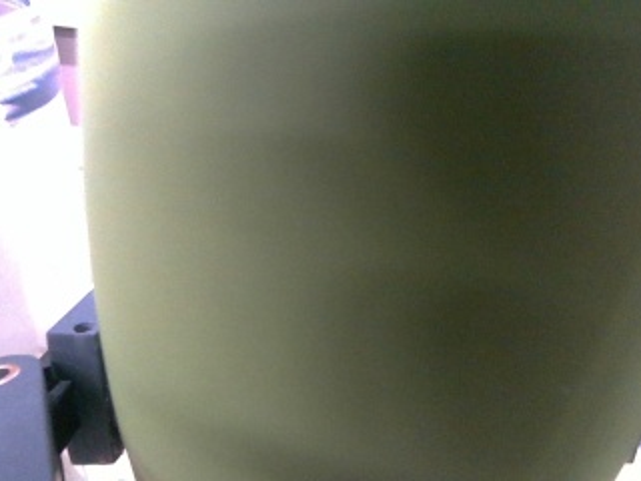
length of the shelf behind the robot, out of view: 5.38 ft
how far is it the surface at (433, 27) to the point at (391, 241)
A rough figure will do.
About 2 cm
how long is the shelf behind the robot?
it's 5.38 ft long.
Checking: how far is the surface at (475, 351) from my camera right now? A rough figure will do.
About 5 cm
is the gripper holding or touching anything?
it looks like it's up against a big olive-green object, though it's hard to tell if it's actually gripping it.
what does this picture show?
a smooth olive-green object right up close to the camera, with a bit of a dark gripper part at the lower left and a bright, washed-out background.
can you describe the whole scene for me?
most of the view is blocked by a blurry, olive-green object with a smooth surface that gets darker toward the right. at the lower left there's a dark blue-grey mechanical part with a small hole in it. the background on the left is overexposed white, with something blue and white and a bit of pink near the top corner.
